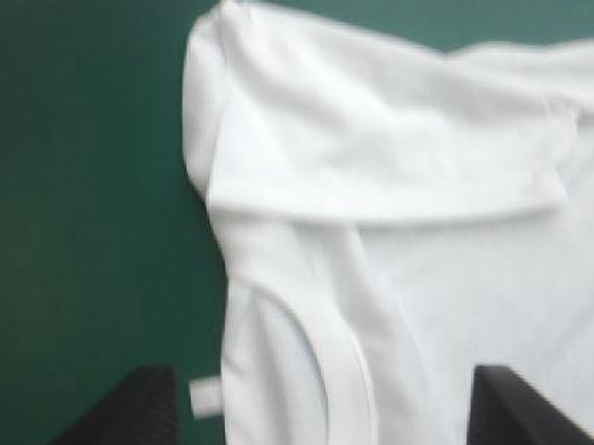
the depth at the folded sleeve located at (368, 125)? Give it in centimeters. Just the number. 37.4
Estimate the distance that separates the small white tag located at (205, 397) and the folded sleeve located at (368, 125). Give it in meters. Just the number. 0.164
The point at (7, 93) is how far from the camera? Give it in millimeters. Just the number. 448
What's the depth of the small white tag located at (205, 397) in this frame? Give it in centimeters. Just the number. 34.1
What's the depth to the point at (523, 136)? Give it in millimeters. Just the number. 368
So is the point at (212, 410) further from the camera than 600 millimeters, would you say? No.
